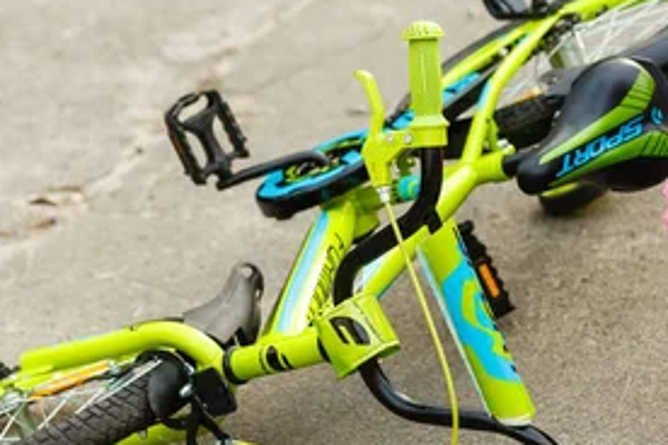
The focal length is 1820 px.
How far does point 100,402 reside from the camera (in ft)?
10.9

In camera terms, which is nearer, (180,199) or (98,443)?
(98,443)

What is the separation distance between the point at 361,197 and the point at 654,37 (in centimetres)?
75

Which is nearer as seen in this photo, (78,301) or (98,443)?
(98,443)

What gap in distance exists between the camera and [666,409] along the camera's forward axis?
3436 mm

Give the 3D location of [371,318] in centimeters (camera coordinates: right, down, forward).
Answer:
(6, 16, 304)

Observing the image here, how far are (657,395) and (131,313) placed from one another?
133cm

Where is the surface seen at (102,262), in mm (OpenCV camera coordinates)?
(-559, 96, 4478)

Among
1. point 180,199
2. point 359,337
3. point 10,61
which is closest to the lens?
point 359,337

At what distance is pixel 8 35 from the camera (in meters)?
5.86

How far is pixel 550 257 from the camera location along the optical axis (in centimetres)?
409

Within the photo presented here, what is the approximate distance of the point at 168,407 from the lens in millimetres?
3323

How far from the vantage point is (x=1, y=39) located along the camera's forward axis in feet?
19.1

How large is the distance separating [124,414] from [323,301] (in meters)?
0.43

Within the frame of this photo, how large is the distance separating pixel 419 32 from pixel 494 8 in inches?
52.2

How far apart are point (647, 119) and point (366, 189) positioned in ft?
2.04

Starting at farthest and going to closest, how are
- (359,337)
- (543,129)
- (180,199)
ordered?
(180,199)
(543,129)
(359,337)

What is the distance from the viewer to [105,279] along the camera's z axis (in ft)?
14.4

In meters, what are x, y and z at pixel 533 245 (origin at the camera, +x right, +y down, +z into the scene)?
(0.46, 0.05, 4.15)

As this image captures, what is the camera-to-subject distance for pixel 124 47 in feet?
18.5

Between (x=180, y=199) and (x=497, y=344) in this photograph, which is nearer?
(x=497, y=344)

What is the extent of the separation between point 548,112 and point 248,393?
2.81 feet

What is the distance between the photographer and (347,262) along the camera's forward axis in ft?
9.95
